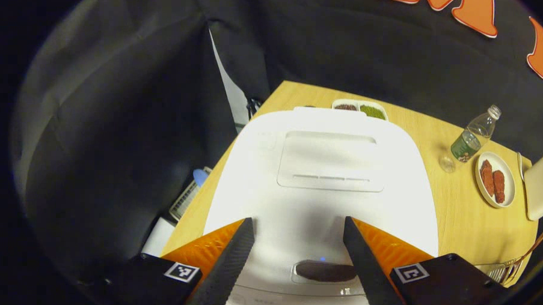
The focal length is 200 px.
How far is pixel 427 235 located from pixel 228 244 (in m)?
0.18

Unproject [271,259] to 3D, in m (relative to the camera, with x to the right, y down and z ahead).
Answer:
(-0.003, 0.105, 0.143)

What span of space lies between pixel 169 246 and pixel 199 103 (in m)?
0.73

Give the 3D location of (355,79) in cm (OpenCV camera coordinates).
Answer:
(27.3, -27.9, 55.7)

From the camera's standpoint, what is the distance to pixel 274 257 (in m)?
0.14

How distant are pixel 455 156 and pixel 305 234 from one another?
39.7 centimetres

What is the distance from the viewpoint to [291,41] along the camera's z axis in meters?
0.58

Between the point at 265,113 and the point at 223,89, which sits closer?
the point at 265,113

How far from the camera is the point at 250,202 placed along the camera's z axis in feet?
0.59

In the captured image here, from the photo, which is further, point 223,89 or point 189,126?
point 223,89

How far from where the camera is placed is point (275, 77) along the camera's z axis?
2.760 feet

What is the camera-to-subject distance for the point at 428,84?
0.39 metres

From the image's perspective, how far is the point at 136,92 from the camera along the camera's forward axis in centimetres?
50.4

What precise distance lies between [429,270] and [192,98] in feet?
3.07

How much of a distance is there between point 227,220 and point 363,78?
606mm

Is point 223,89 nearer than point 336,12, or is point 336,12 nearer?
point 336,12

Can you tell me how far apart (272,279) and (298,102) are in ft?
1.80

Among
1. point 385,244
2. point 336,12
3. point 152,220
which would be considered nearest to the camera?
point 385,244

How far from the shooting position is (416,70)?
38.6cm

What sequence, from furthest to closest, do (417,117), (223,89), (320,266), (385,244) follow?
(223,89)
(417,117)
(320,266)
(385,244)

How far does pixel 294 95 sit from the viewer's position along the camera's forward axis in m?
0.61

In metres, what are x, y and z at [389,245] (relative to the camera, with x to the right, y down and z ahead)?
(0.071, 0.068, 0.091)

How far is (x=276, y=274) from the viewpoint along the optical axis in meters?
0.13
